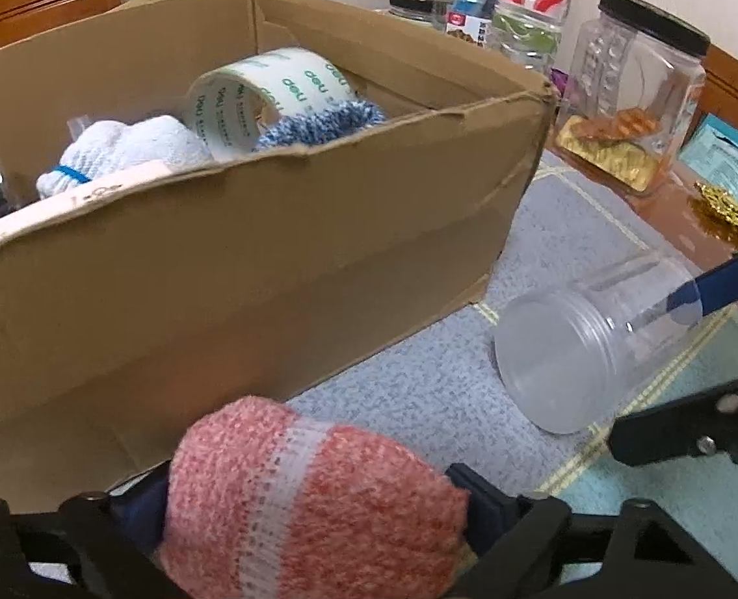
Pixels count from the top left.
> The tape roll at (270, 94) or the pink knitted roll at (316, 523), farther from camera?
The tape roll is the more distant one.
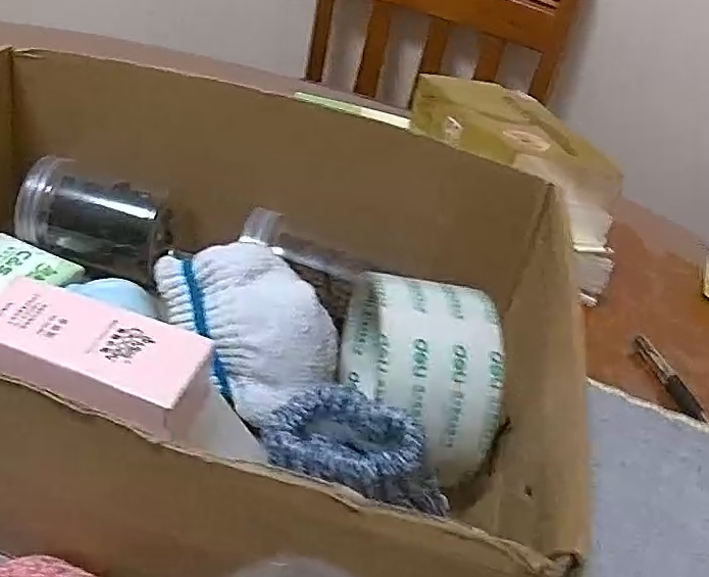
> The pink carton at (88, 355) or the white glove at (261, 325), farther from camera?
The white glove is the more distant one.
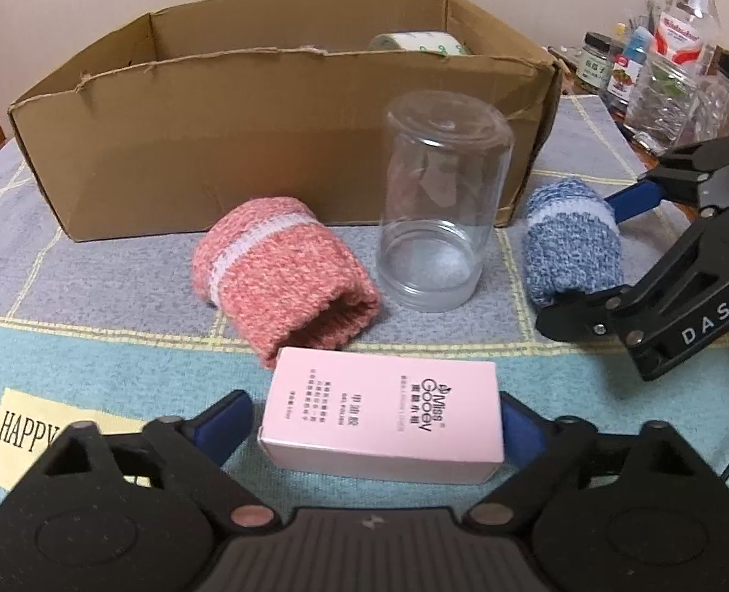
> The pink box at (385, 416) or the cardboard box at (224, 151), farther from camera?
The cardboard box is the more distant one.
